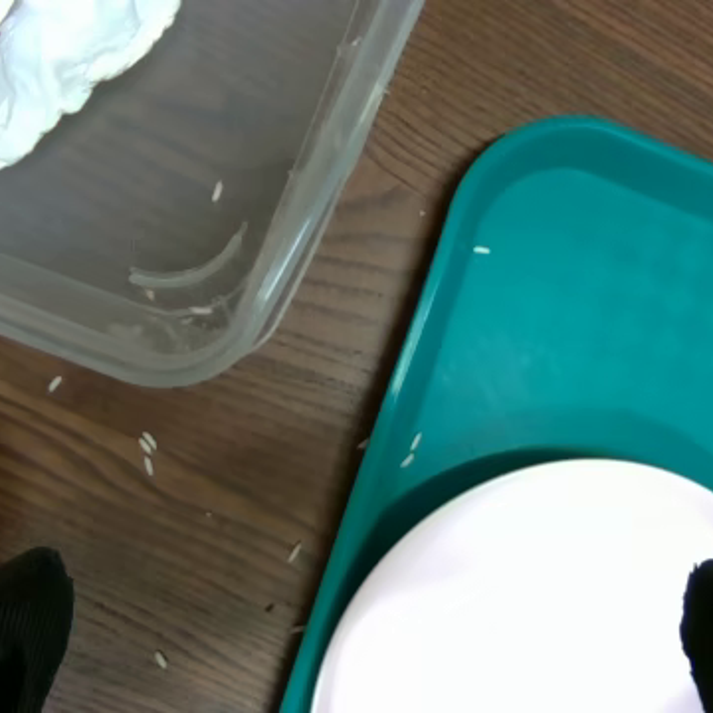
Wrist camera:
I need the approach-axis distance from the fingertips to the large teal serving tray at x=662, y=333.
Looking down the gripper's axis, the fingertips are behind the large teal serving tray at x=662, y=333 by 15.6 centimeters.
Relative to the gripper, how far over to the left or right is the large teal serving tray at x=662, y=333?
The lateral shift required before the jaws line up with the large teal serving tray at x=662, y=333 is 10.9 centimeters right.
